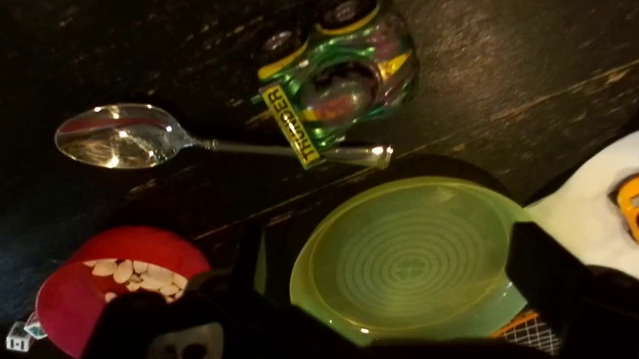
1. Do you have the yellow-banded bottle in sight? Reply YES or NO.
NO
